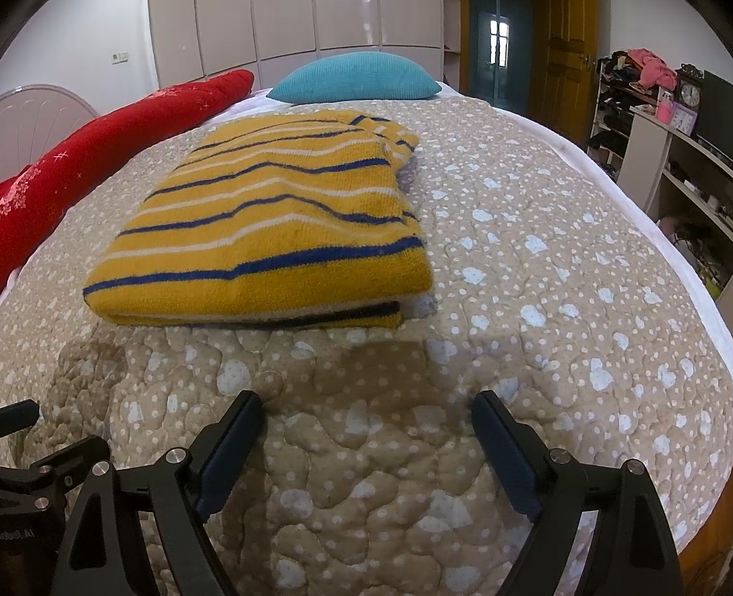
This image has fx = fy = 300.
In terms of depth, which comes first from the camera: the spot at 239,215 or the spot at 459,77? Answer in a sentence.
It's the spot at 239,215.
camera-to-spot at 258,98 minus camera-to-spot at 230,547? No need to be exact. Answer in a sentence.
The gap is 843 mm.
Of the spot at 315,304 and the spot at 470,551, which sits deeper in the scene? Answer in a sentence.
The spot at 315,304 lies farther out.
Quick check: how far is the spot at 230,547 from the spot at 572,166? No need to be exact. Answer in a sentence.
I'd say 474 mm.
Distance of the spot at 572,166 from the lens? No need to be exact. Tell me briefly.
Roughly 298 mm.
